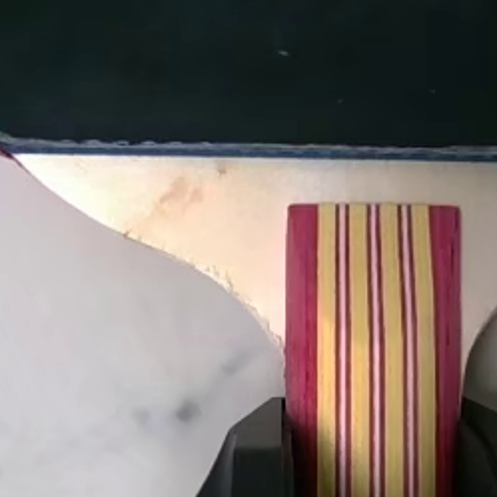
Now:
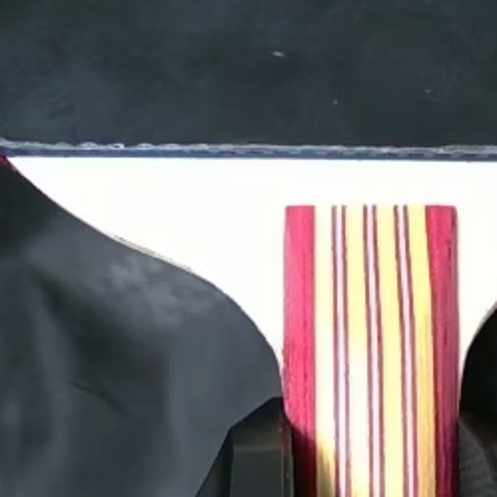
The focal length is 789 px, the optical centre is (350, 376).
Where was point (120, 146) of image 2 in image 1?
moved
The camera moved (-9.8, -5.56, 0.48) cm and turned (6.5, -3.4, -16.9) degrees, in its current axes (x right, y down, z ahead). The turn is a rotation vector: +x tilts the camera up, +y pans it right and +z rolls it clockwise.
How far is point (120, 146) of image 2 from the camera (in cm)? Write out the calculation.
In image 1: it moved, so can't triangulate
Estimated depth ≈ 12.3 cm
